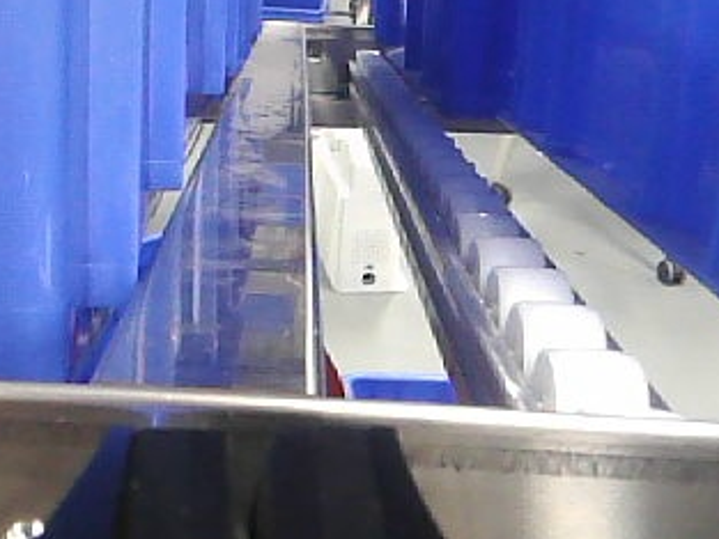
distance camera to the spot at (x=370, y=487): 9.8 cm
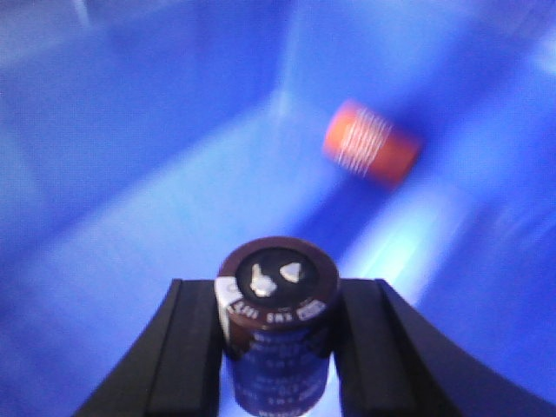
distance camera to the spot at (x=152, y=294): 28.9 cm
